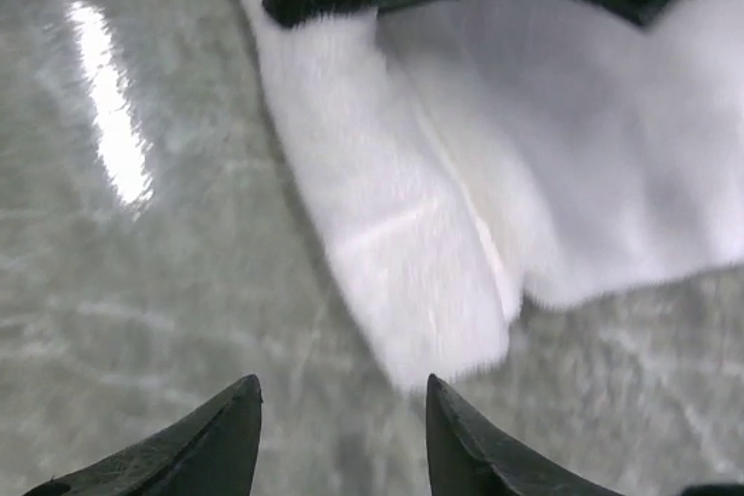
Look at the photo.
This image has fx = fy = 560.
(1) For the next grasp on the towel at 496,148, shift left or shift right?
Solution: right
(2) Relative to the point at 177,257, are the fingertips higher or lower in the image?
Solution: lower
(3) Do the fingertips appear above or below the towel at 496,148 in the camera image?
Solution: below
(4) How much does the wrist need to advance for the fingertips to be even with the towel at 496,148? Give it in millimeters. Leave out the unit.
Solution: 119
